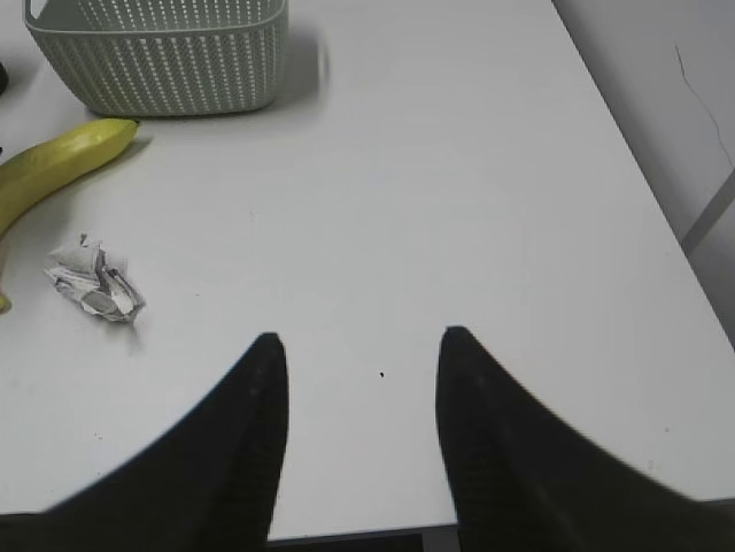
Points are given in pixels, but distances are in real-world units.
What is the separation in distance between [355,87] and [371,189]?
131mm

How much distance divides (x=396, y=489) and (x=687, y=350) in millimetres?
214

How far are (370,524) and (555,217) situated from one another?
0.263 metres

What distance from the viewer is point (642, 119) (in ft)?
1.653

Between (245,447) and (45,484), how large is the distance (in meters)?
0.311

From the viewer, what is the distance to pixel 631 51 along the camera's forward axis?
0.521 m

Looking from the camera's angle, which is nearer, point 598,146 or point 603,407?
point 603,407

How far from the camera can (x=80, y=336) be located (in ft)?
1.239

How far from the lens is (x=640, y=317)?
1.277 feet

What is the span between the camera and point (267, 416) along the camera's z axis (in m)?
0.096

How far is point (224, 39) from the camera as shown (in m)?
0.440

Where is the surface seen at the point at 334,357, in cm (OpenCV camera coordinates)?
(-2.3, 6.7, 36.9)

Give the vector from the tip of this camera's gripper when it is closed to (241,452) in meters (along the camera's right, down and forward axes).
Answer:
(-0.017, 0.002, -0.042)

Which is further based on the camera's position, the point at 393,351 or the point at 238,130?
the point at 238,130

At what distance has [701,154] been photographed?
1.417ft

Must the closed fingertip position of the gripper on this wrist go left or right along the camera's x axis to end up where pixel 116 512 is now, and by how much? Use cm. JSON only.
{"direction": "left", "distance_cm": 2.6}

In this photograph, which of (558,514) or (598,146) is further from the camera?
(598,146)

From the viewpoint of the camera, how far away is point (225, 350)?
372 millimetres

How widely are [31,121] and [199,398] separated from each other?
0.322 m

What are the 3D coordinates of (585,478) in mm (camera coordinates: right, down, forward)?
(26, 27, 69)

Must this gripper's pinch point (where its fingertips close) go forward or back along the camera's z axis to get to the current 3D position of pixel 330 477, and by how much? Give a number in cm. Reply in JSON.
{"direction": "forward", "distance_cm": 20.4}

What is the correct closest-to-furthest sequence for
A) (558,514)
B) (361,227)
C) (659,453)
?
1. (558,514)
2. (659,453)
3. (361,227)

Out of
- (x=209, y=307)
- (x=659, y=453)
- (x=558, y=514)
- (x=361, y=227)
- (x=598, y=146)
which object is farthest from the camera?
(x=598, y=146)

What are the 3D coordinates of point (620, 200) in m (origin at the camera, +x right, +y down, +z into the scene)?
(0.200, -0.043, 0.452)

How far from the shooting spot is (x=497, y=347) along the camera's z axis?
375 mm

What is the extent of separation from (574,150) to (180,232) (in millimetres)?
333

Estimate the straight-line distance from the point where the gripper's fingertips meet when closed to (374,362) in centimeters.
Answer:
25.0
